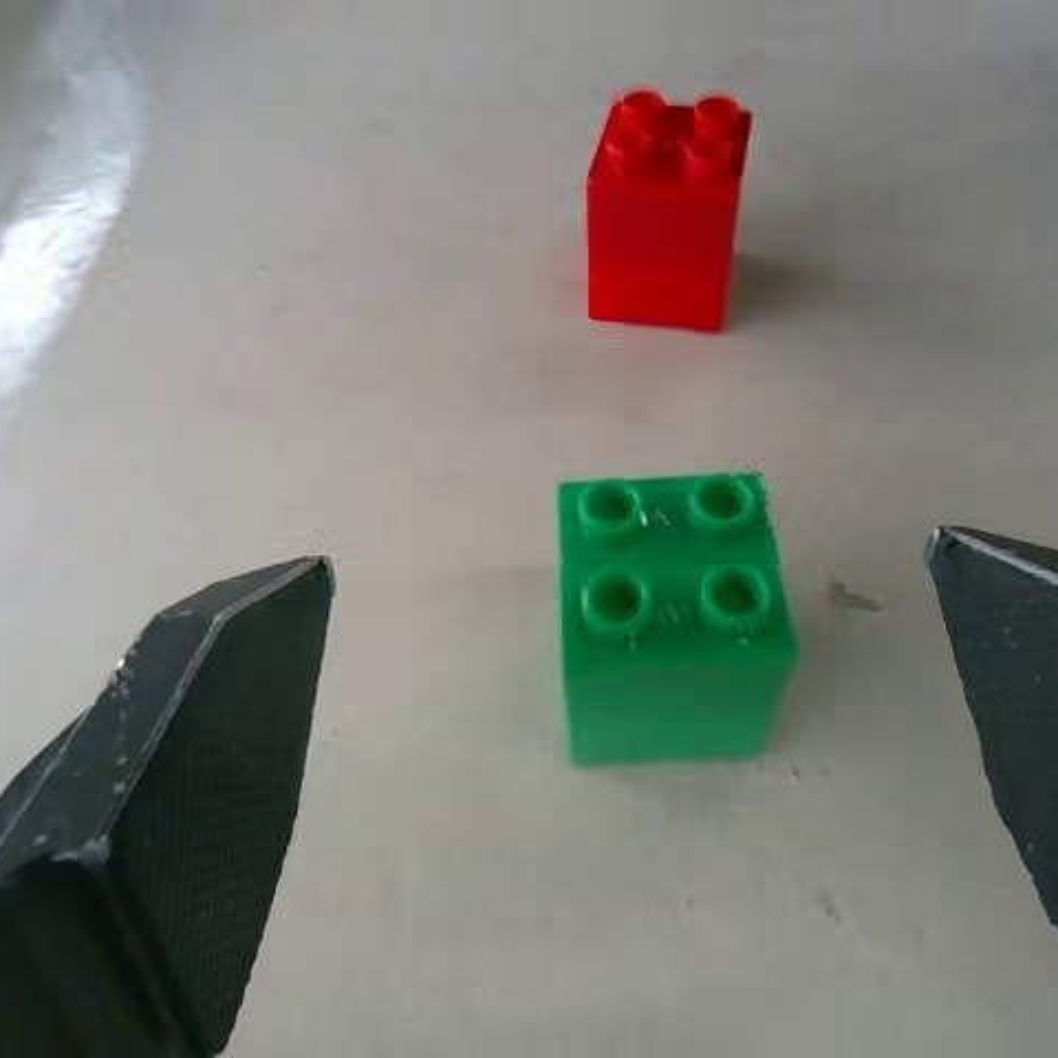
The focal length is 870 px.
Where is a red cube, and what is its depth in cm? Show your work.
Pixel: (668, 214)
Endpoints: (646, 325), (675, 104)
Span in the image = √((675 − 646)² + (325 − 104)²) = 223 px
True span ≈ 4.4 cm
Depth = focal length × true span / span in the image = 870 × 4.4 / 223 = 17.2 cm
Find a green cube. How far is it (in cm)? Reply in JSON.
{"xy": [675, 616], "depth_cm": 11.5}
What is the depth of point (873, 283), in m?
0.19
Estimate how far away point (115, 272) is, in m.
0.21
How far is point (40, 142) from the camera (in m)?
0.25
